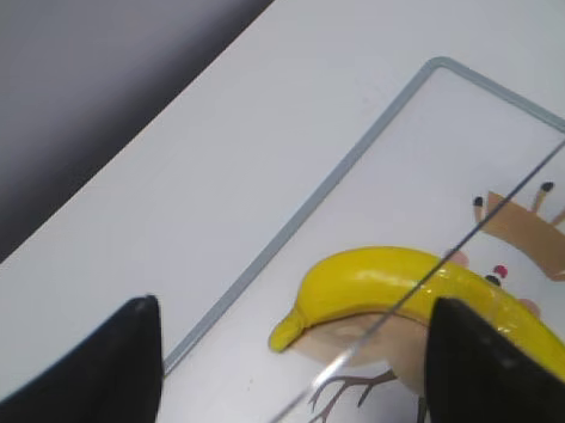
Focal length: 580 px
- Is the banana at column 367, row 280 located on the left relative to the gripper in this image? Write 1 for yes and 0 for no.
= 0
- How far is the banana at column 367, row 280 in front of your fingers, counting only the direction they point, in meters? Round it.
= 0.17
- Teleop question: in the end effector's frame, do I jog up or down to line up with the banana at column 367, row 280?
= down
